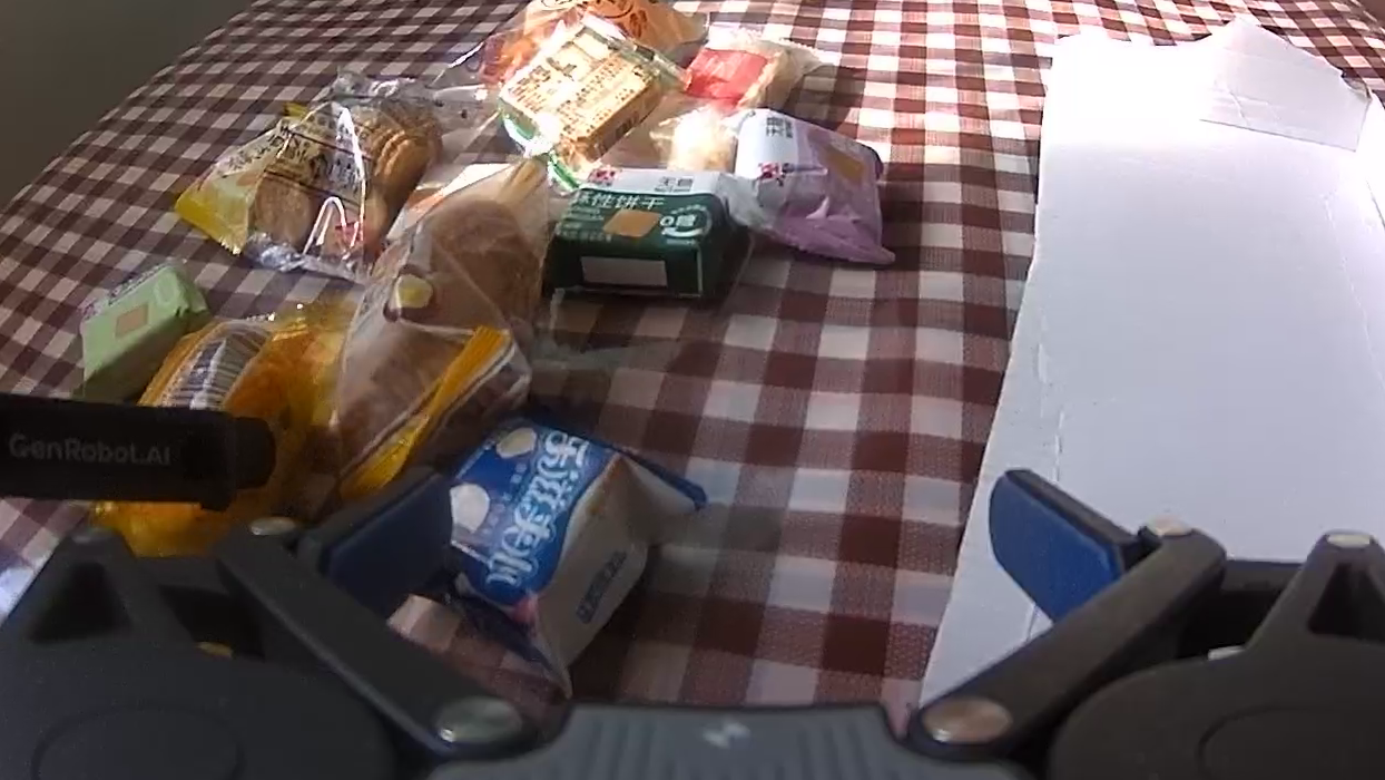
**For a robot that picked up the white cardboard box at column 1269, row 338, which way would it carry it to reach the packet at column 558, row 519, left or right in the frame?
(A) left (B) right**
A

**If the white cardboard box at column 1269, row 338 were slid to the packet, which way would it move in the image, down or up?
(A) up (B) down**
B

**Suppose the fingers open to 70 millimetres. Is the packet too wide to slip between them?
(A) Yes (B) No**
B

